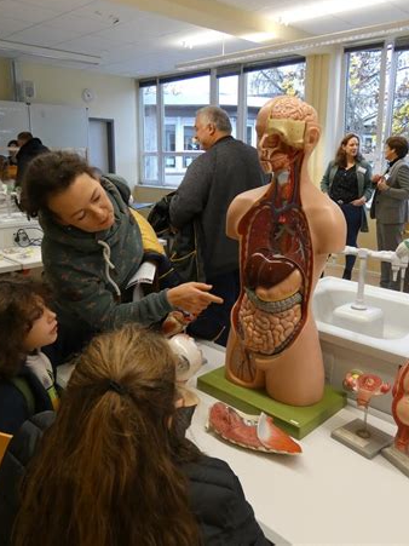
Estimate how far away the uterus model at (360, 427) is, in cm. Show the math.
Opposite edges: (364, 372), (364, 457)
Physical size ≈ 18.9 cm
Size in the image = 457 - 372 = 85 px
Focal length ≈ 460 px
Depth = focal length * physical size / size in the image = 460 * 18.9 / 85 = 102.3 cm
